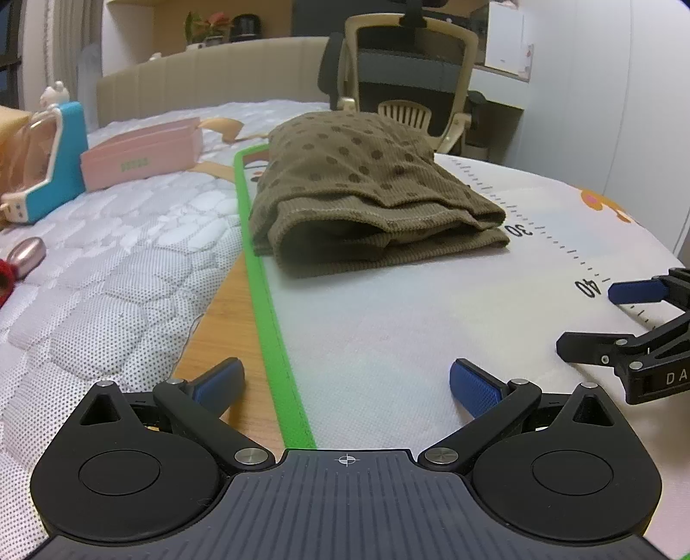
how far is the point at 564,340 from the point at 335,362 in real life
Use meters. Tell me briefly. The distance from the point at 335,362 to the point at 564,340 is 0.136 m.
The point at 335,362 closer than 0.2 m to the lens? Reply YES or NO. YES
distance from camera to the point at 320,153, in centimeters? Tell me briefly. The estimated depth of the point at 320,153 from the camera is 24.5 cm.
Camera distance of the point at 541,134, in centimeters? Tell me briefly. The point at 541,134 has a depth from the camera of 114.7 cm.
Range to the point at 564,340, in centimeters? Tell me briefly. From the viewpoint of this photo, the point at 564,340 is 15.7 cm away.
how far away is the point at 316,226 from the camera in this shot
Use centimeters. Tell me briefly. The point at 316,226 appears at a camera distance of 20.8 cm.
